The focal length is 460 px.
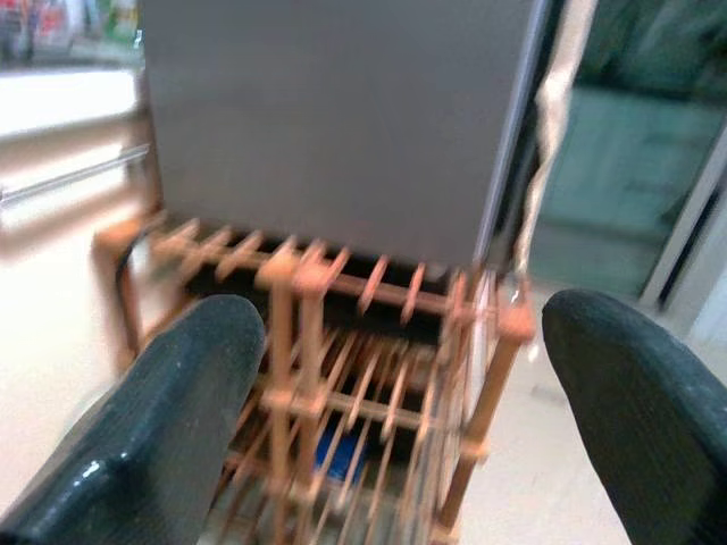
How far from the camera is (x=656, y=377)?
0.220 feet

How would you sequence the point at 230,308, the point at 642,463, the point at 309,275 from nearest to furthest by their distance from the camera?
the point at 642,463
the point at 230,308
the point at 309,275

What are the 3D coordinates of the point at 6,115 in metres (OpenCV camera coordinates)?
(-0.319, -0.139, 0.406)

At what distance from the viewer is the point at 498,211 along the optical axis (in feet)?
1.617

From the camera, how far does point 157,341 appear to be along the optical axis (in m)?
0.075

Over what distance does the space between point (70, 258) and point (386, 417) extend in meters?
0.429

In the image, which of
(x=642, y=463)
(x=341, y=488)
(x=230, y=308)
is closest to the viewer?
(x=642, y=463)

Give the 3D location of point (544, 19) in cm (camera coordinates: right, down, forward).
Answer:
(15.3, -21.8, 39.7)

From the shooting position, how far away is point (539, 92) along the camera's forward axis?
428mm

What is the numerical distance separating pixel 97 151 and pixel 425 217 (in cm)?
37.7

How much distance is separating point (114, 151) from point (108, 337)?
0.790ft

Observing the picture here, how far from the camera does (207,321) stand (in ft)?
0.263

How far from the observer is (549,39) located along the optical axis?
1.345 ft

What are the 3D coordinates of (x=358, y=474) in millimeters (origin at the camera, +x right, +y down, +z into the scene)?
(-16, 351, 802)

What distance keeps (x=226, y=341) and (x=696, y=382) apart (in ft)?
0.237

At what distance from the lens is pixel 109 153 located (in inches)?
21.11

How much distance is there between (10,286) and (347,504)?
2.164 feet

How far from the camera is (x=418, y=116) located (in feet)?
1.487

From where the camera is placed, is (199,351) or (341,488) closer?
(199,351)

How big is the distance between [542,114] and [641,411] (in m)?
0.417

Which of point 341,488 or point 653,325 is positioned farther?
point 341,488

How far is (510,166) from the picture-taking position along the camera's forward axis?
1.529 ft

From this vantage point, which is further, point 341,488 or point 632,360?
point 341,488
